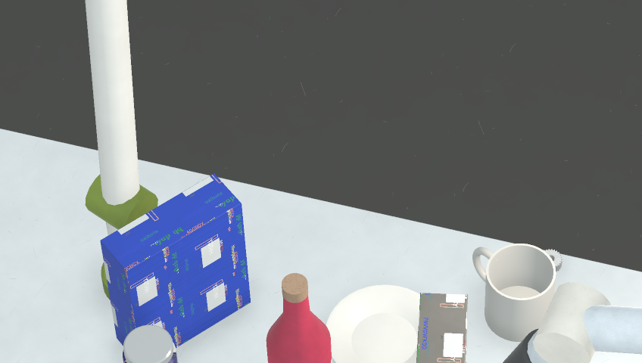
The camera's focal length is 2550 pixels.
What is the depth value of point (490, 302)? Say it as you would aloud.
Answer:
ten feet
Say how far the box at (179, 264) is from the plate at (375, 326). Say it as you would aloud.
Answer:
one foot
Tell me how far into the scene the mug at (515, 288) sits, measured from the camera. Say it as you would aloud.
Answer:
eleven feet
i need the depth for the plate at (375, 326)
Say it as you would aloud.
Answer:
eleven feet
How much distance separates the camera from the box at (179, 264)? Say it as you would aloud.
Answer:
ten feet
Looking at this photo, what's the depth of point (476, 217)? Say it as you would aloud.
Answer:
fourteen feet
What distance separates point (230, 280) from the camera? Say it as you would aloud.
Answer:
ten feet
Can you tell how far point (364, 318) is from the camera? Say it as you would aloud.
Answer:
eleven feet
